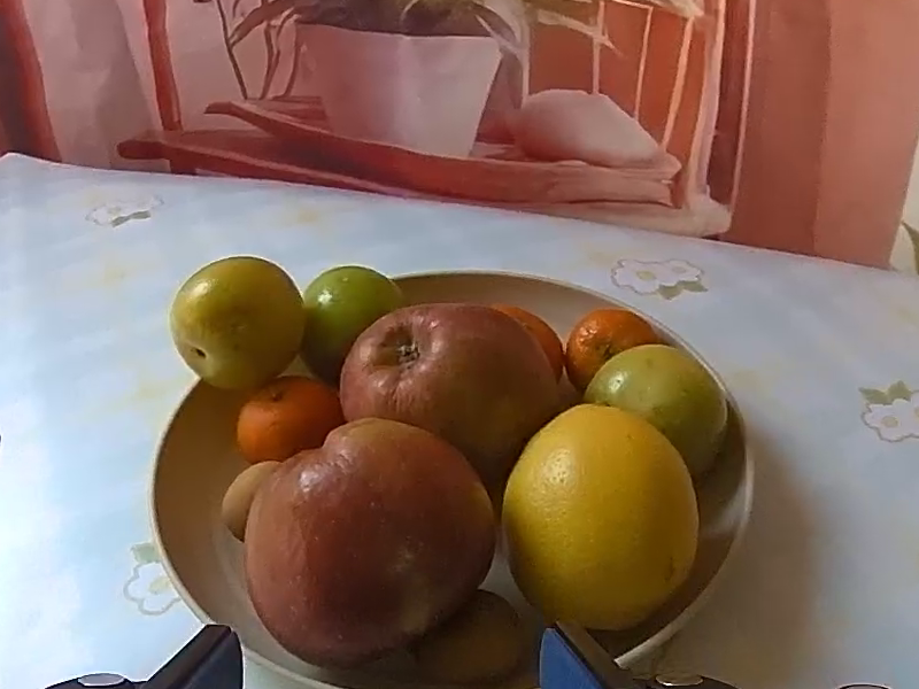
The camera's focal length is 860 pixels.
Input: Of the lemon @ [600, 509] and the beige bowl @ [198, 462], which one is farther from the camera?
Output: beige bowl
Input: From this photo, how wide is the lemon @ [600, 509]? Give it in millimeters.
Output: 56
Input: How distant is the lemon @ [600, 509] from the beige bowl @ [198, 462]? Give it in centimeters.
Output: 14.4
